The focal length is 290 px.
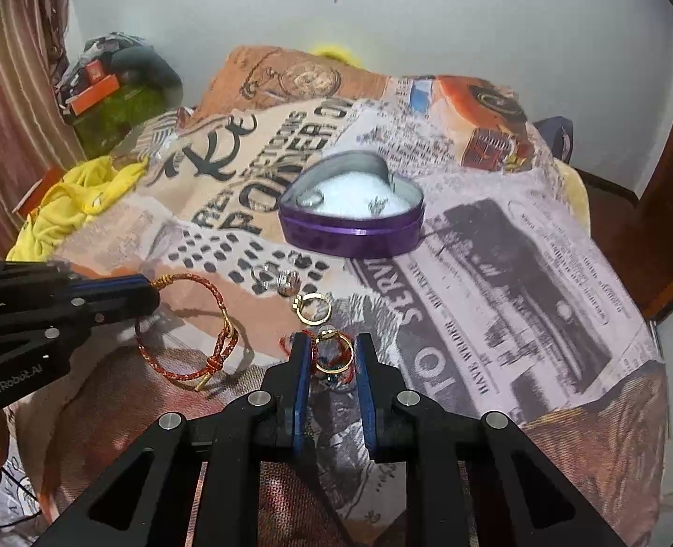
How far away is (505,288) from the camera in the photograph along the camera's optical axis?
163 millimetres

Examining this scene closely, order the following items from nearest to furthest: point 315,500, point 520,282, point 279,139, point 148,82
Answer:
point 315,500, point 520,282, point 279,139, point 148,82

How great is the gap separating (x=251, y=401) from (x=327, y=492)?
0.067 metres

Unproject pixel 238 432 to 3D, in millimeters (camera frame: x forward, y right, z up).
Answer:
(63, -25, -41)

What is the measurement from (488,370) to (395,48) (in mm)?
1406

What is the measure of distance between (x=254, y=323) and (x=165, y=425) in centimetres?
10.7

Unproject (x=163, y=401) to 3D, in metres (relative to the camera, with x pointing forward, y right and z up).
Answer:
(0.124, -0.092, -0.068)

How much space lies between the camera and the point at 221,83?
527 millimetres

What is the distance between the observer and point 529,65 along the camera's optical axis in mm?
866

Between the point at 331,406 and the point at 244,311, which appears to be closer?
the point at 331,406

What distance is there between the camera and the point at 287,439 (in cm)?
6.6

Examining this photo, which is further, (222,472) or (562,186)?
(562,186)

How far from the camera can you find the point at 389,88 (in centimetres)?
59.0

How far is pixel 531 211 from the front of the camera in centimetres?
21.5

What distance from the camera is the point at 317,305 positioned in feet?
0.565

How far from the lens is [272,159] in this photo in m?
0.285

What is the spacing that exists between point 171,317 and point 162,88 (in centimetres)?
182.6

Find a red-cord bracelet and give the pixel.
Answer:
(337, 361)
